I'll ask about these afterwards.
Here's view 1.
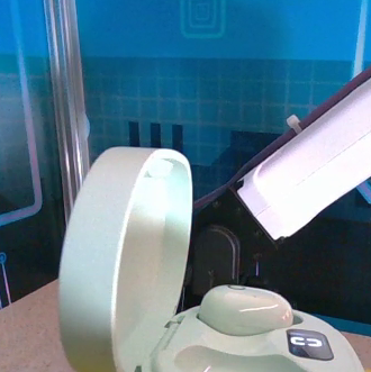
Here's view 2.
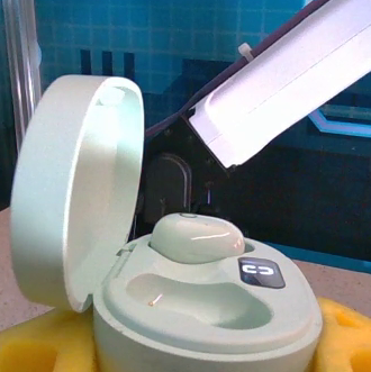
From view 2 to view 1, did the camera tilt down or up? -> up
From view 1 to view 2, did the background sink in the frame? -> no
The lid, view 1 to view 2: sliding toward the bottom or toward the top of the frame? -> toward the top
